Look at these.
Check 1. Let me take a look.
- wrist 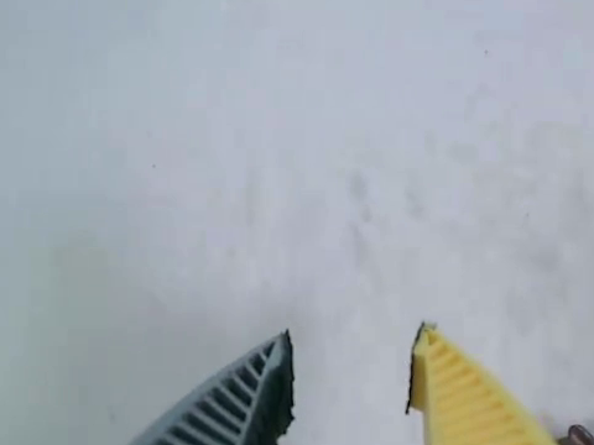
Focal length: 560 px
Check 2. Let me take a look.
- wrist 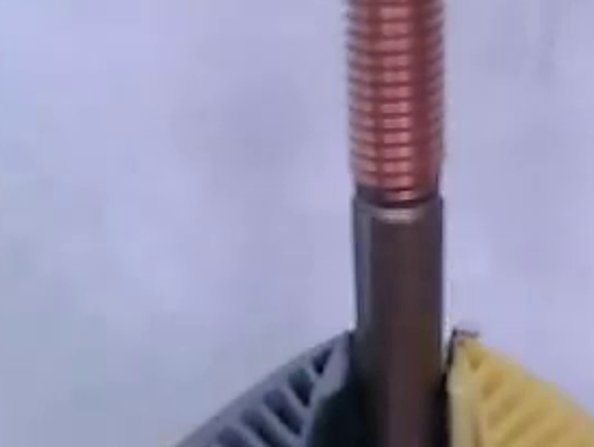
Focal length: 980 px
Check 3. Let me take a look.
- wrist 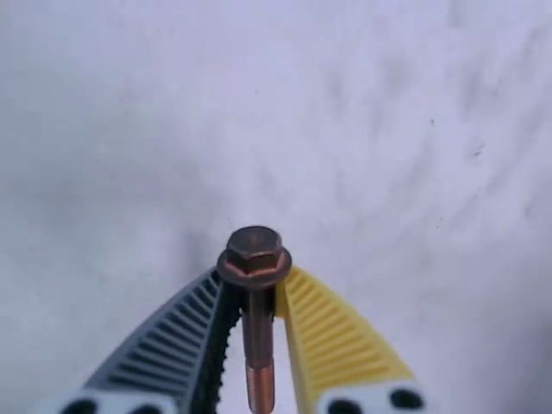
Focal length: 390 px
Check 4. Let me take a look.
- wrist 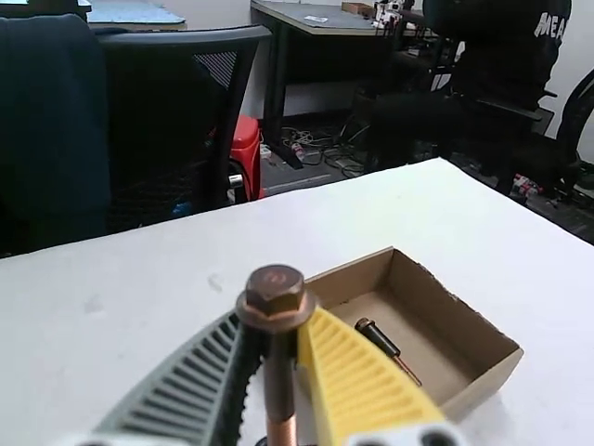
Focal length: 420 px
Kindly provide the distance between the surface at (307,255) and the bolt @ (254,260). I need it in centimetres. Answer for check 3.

5.4 cm

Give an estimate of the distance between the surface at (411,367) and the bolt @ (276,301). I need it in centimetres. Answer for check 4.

28.2 cm

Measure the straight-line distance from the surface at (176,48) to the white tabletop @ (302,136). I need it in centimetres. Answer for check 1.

7.8 cm

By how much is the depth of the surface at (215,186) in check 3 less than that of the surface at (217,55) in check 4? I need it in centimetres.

41.6 cm

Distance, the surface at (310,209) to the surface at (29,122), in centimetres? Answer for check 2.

4.7 cm

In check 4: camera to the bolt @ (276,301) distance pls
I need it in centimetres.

10.8 cm

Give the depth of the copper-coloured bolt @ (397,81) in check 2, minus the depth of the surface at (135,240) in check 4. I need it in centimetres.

-33.3 cm

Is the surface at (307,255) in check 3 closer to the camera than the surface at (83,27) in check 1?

yes

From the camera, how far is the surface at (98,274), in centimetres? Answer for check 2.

17.8 cm

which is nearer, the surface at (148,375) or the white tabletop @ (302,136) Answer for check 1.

the surface at (148,375)

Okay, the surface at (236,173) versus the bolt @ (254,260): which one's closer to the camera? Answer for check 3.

the bolt @ (254,260)

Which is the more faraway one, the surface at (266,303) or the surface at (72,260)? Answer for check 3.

the surface at (72,260)

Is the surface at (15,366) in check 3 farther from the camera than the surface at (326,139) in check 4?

no

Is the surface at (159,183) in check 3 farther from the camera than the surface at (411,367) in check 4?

no

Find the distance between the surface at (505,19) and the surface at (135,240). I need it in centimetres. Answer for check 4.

144.5 cm

